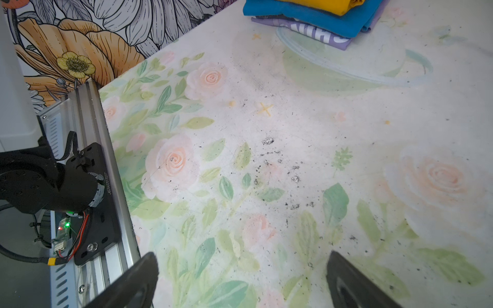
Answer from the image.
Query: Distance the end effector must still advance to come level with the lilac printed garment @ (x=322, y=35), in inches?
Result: The lilac printed garment @ (x=322, y=35) is 12.6 in ahead.
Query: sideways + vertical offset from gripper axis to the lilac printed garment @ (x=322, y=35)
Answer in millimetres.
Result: To line the gripper up with the lilac printed garment @ (x=322, y=35) in its own frame, it should move 154 mm to the right and 139 mm up.
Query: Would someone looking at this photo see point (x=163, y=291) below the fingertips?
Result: Yes.
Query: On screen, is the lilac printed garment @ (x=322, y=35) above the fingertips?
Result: Yes.
